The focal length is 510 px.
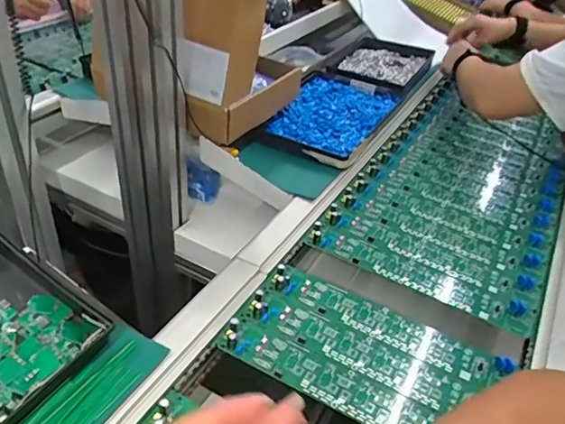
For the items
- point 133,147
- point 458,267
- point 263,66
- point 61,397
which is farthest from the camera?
point 263,66

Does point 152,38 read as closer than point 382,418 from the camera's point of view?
No

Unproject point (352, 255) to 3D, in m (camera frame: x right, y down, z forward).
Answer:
(0.087, 0.055, 0.641)

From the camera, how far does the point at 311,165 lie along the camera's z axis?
0.783 meters

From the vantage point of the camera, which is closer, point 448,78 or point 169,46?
point 169,46

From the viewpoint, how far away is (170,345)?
50.2cm

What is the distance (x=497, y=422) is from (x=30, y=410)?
13.91 inches

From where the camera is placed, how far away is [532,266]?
65.0 centimetres

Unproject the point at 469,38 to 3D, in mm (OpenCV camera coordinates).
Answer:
(403, -374, 1103)

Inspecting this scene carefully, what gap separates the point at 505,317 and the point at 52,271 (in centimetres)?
48.9

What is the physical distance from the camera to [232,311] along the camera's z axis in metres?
0.553

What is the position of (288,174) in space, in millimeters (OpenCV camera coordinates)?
(9, -57, 785)

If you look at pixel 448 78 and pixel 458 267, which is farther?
pixel 448 78

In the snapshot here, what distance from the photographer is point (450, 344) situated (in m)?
0.535

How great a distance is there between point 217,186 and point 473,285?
1.542ft

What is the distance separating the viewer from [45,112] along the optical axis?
0.909 m

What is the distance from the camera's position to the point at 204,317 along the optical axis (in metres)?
0.533

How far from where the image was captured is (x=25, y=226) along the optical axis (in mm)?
536

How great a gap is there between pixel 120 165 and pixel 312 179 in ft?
1.026

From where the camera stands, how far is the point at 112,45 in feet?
2.296

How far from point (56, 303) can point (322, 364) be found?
264 millimetres

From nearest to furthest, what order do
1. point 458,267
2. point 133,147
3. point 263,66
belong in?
point 458,267, point 133,147, point 263,66

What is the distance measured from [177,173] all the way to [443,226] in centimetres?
39.1
